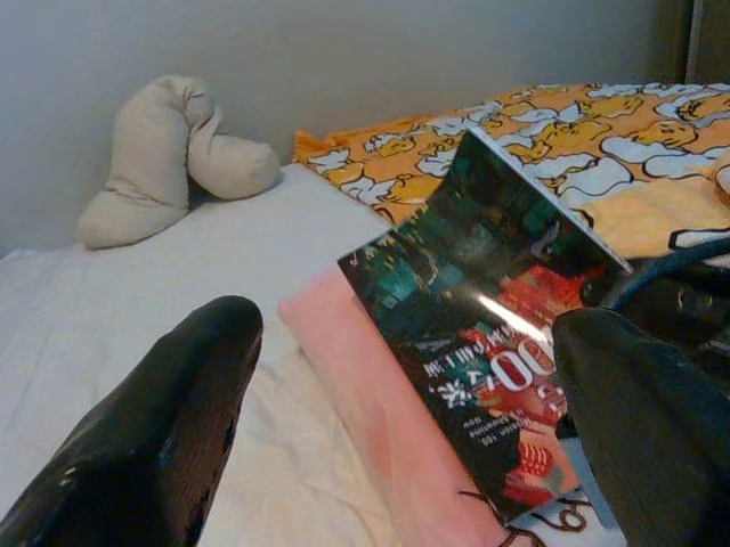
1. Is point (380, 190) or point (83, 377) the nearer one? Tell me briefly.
Point (83, 377) is the nearer one.
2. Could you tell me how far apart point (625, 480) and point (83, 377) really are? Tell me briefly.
It's about 25.6 inches.
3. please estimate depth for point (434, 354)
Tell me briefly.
That's 10.8 inches.
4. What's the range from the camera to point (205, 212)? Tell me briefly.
Somewhere near 41.7 inches.
